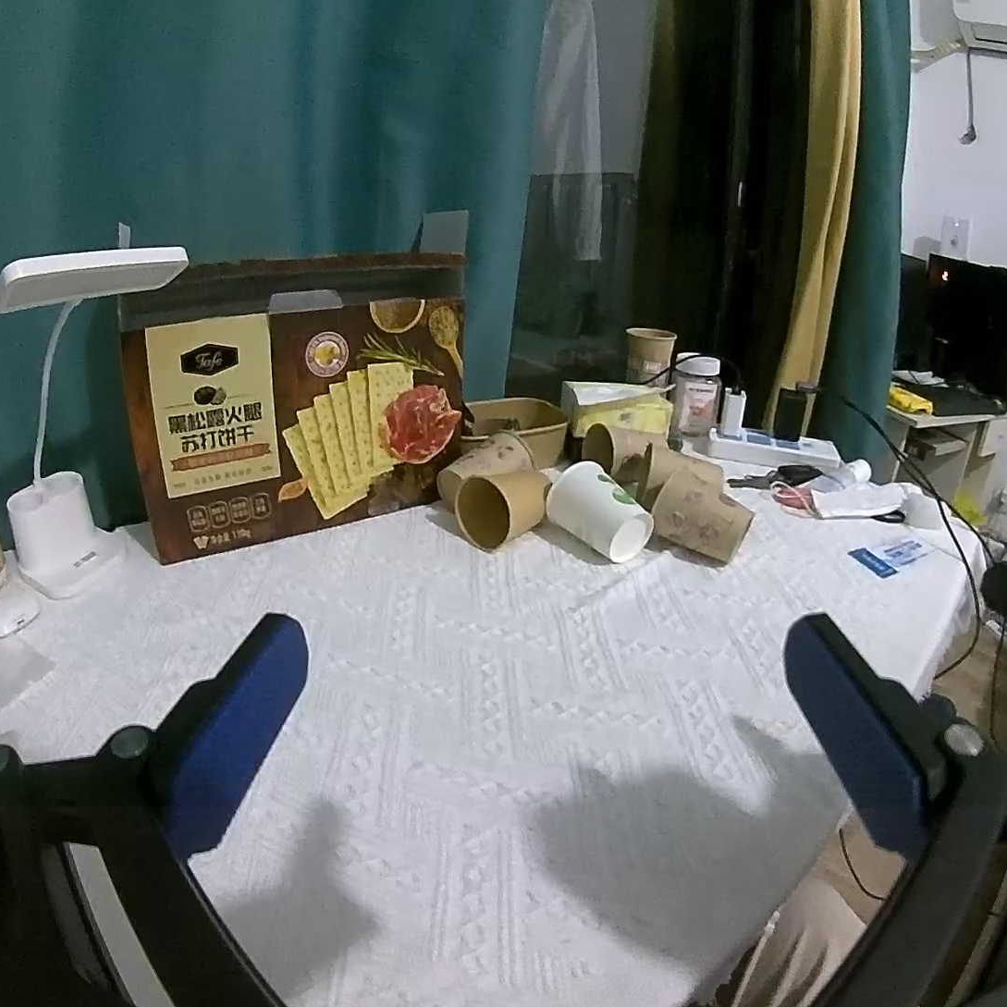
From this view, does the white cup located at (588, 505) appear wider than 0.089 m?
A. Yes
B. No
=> B
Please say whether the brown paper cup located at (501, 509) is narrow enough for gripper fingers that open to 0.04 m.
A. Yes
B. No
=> B
